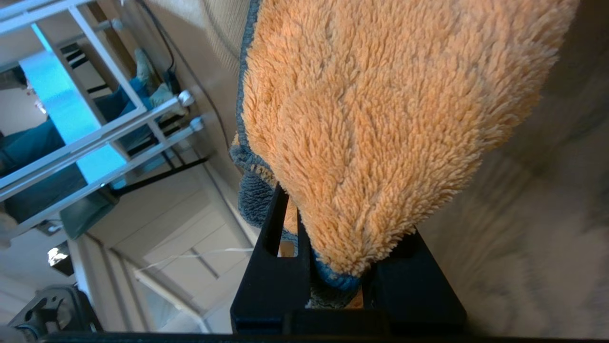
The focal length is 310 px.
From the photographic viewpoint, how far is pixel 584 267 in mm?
203

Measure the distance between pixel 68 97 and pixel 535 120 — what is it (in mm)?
1356

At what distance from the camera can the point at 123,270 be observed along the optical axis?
1855mm

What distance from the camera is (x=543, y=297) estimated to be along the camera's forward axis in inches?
9.78

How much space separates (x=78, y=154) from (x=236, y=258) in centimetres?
162.3

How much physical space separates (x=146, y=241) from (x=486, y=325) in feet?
6.56

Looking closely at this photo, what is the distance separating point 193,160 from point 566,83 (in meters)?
1.76

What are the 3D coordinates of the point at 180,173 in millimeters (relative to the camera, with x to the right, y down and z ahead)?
(-722, -2, 1778)

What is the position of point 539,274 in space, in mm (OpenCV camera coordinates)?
(185, 80, 238)

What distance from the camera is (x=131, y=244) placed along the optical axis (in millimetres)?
1873

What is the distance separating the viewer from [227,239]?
88.57 inches

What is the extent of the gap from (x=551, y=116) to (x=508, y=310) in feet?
0.71

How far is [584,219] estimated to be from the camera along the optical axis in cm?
18.5

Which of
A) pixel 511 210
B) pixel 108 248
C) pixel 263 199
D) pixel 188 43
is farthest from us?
pixel 108 248

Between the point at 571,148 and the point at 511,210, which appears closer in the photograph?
the point at 571,148

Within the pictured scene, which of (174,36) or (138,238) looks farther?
(138,238)

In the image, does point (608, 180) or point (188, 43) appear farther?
point (188, 43)

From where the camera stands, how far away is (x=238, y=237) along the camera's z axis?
228.4cm

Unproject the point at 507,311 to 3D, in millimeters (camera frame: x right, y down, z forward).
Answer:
(199, 135, 295)

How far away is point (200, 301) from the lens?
7.945ft

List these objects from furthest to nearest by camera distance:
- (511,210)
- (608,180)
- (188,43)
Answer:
1. (188,43)
2. (511,210)
3. (608,180)

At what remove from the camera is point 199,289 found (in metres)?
2.35

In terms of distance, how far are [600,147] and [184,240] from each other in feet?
7.21
